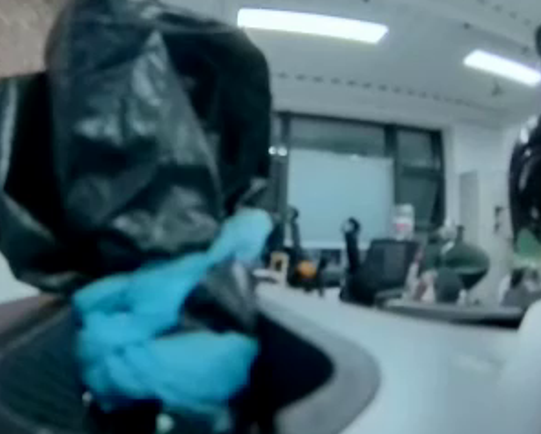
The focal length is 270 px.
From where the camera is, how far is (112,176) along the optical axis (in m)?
0.068

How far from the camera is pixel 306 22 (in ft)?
5.971

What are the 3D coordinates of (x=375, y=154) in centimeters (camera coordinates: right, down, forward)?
(147.6, -79.8, 393.7)

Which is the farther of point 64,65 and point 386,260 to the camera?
point 386,260

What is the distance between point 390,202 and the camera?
390.4cm

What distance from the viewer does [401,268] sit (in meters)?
2.290

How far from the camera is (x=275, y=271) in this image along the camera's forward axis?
11.122 feet

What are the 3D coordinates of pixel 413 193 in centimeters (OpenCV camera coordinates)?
(200.2, -26.0, 399.1)

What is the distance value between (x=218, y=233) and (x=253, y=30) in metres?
2.910

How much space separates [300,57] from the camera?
2.931m

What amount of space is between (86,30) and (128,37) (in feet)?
0.042

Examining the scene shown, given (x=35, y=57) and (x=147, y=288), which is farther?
(x=35, y=57)

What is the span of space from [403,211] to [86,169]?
3.804 meters

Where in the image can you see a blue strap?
(165, 343)

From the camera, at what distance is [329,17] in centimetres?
177.6

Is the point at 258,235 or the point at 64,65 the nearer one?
the point at 64,65

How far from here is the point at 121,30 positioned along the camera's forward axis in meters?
0.058

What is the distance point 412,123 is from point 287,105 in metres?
1.855
